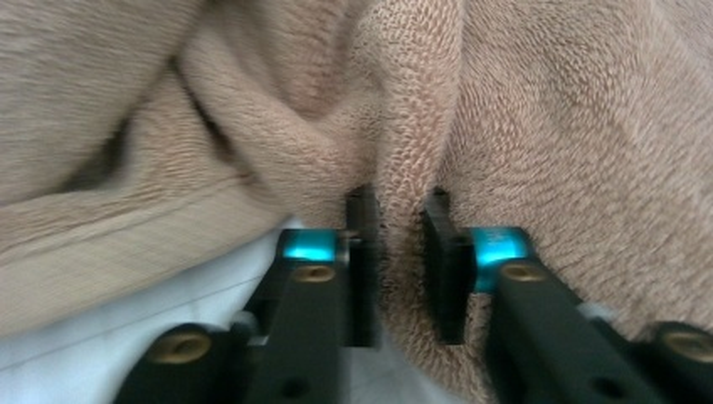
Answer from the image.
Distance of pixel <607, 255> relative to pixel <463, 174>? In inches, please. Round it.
2
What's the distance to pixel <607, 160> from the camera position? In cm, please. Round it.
14
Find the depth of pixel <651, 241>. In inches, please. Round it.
5
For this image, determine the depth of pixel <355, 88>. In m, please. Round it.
0.14
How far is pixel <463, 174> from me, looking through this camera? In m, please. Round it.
0.14
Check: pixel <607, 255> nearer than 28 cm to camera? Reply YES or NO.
YES.
